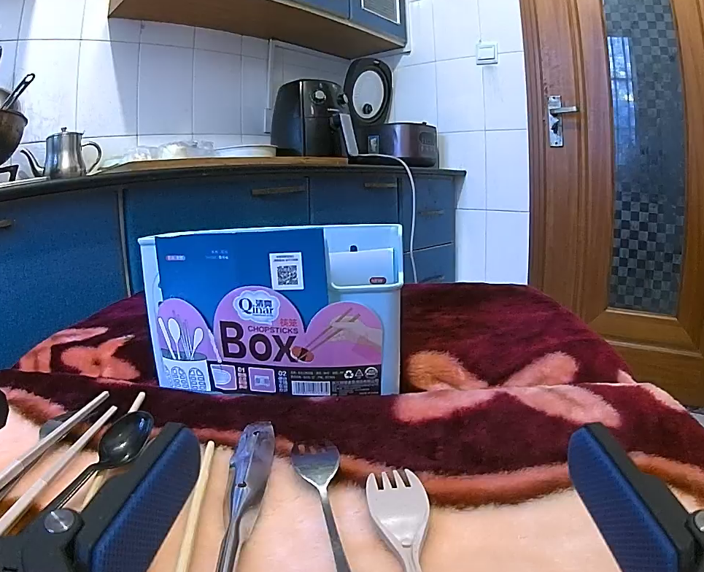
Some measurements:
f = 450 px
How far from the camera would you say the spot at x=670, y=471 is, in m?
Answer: 0.168 m
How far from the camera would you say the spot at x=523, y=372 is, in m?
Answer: 0.335 m
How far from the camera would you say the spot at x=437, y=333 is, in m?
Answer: 0.409 m
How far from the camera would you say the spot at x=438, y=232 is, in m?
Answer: 1.553 m
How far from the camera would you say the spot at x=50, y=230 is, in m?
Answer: 0.602 m
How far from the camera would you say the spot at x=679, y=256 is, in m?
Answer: 1.163 m
